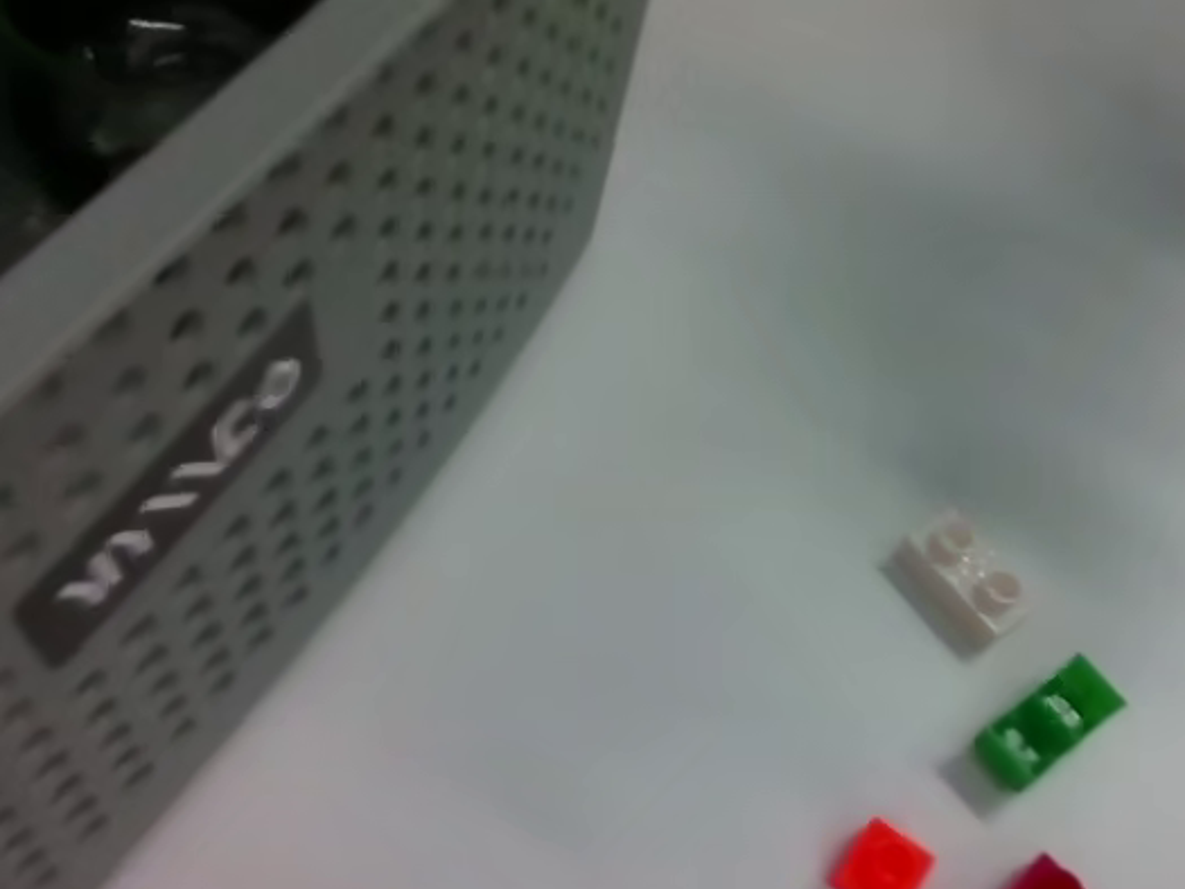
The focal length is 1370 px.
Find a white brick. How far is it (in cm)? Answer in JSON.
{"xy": [964, 578], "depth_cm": 31.8}
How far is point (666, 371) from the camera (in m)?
0.338
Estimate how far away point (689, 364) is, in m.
0.340
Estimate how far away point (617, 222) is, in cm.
35.6
